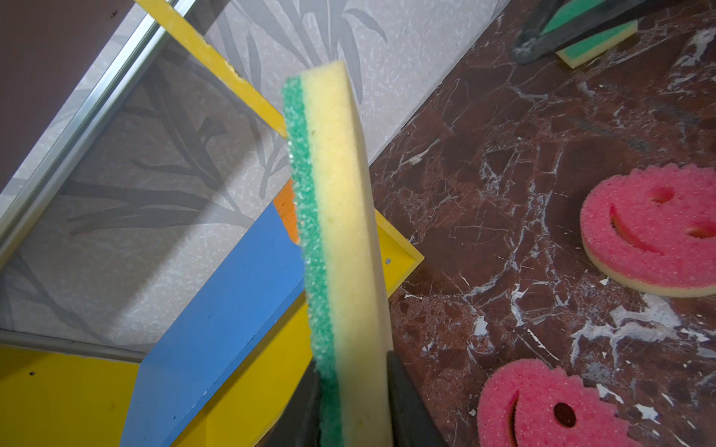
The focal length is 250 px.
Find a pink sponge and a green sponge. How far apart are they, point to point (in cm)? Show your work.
Pink sponge: at (647, 219), depth ≈ 20.7 cm
Green sponge: at (587, 48), depth ≈ 33.9 cm
Offset in the image plane ≈ 22.9 cm
Depth offset = 33.9 - 20.7 = 13.2 cm
Straight-line distance = sqrt(offset in the image plane^2 + depth offset^2) = sqrt(22.9^2 + 13.2^2) = 26.4 cm
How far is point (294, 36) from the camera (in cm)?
43.3
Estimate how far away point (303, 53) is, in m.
0.450
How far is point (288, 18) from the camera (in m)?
0.418
